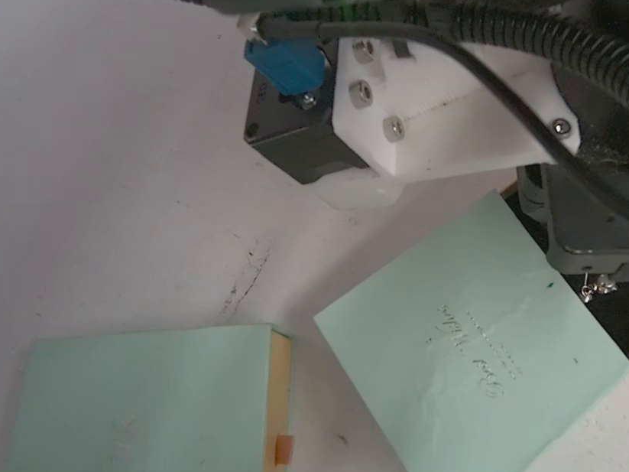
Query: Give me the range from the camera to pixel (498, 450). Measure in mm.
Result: 184 mm
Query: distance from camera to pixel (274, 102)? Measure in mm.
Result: 150 mm
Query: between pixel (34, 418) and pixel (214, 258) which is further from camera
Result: Pixel (214, 258)
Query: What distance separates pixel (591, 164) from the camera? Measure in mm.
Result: 121 mm
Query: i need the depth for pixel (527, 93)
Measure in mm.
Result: 124 mm
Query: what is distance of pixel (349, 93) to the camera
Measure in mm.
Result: 138 mm
